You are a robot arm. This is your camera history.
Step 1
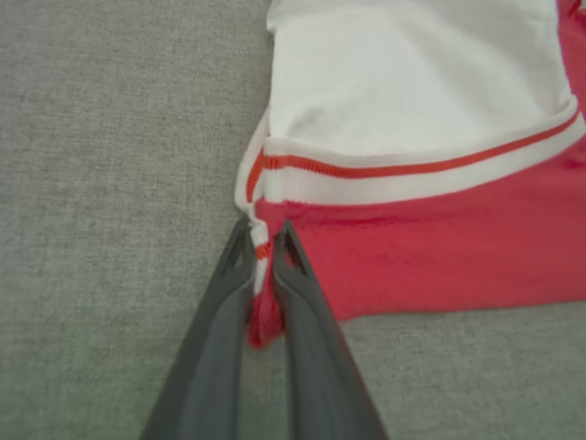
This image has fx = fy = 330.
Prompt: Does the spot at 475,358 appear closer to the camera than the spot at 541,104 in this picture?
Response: yes

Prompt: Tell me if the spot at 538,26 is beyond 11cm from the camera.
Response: yes

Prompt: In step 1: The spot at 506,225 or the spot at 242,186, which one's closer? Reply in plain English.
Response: The spot at 242,186, it seems.

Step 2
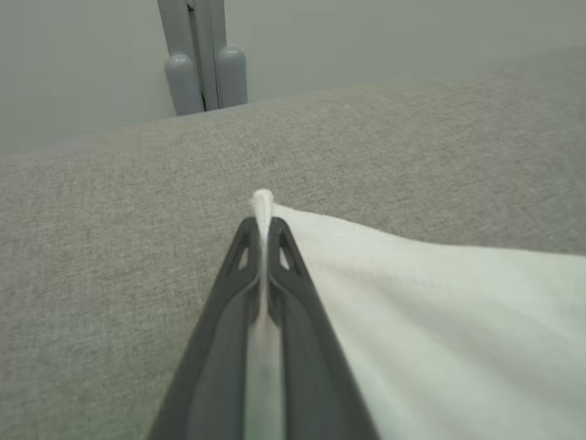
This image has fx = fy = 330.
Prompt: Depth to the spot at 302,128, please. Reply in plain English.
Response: Maybe 16.9cm.

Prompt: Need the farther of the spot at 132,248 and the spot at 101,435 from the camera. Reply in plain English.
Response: It's the spot at 132,248.

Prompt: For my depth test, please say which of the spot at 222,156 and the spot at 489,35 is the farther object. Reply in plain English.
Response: My answer is the spot at 489,35.

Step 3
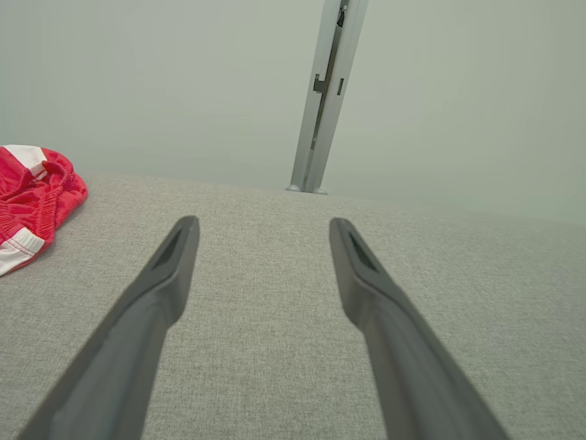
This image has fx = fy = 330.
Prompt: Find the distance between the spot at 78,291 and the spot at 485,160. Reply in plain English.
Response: Somewhere around 90.0cm.

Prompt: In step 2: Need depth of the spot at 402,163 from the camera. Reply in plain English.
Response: Roughly 15.6cm from the viewpoint.

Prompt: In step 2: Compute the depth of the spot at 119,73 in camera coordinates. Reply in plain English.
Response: About 37.1cm.

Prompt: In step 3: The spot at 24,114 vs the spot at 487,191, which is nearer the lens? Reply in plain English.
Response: The spot at 24,114, I think.

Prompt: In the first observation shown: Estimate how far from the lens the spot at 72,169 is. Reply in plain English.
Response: The spot at 72,169 sits about 9.4cm away.

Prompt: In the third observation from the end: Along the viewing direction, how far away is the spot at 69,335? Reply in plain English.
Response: The depth is 7.8cm.

